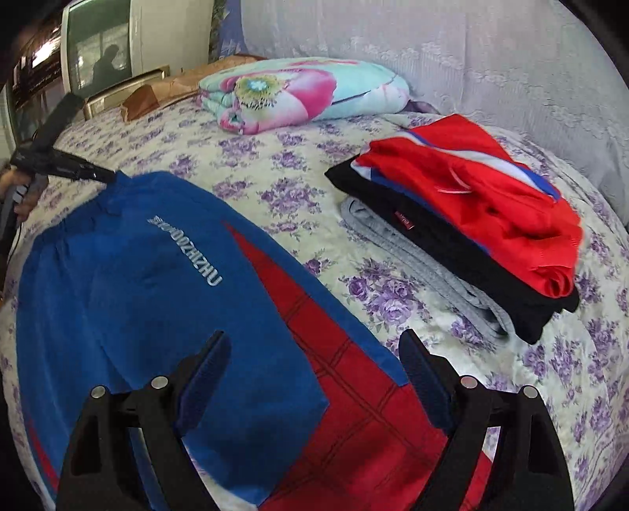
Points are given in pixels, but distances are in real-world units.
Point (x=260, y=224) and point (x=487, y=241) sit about 21.1 cm from each other.
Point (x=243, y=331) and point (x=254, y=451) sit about 8.7 cm from each other.
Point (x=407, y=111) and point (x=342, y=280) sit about 52.5 cm from each other.
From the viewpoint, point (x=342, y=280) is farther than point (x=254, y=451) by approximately 9.5 cm.
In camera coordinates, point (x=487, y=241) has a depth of 13.9 cm.
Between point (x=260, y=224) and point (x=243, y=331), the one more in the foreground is point (x=243, y=331).
